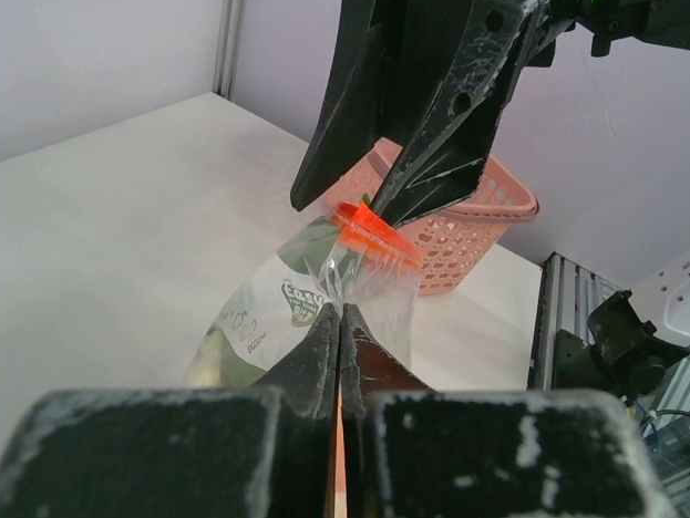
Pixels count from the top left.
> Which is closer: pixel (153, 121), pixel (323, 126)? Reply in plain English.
Should be pixel (323, 126).
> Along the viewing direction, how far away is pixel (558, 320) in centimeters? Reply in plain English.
Somewhere near 63.9 cm.
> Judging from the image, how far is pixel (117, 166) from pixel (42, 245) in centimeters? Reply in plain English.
I get 17.5 cm.
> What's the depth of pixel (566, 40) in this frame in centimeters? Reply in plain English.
Estimated at 61.3 cm.
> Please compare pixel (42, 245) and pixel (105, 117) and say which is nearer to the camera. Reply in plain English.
Pretty sure it's pixel (42, 245).
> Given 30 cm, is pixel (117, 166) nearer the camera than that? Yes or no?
no
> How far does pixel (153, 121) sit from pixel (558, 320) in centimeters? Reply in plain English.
Just about 71.4 cm.
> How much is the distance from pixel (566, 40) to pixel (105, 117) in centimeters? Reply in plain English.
Best guess: 69.9 cm.
